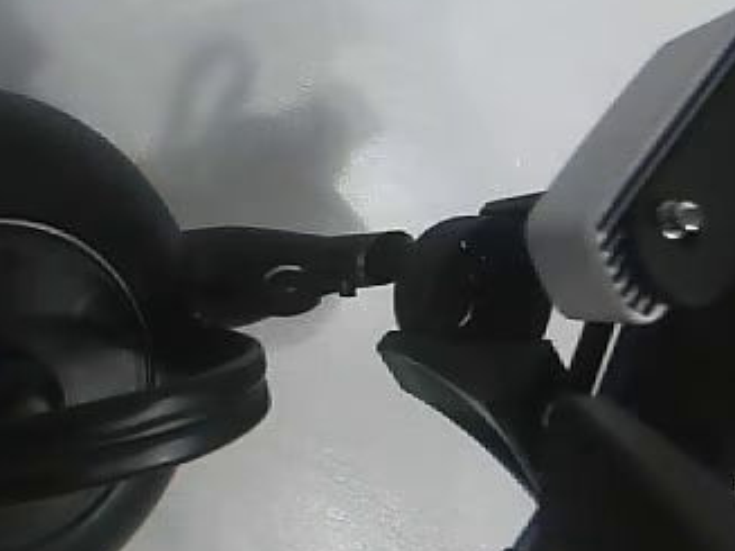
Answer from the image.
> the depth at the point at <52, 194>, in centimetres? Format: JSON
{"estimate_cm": 23.9}
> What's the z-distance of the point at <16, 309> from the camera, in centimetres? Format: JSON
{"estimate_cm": 23.2}
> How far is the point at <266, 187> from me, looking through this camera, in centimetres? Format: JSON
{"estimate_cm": 35.8}
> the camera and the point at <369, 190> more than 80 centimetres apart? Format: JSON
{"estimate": false}
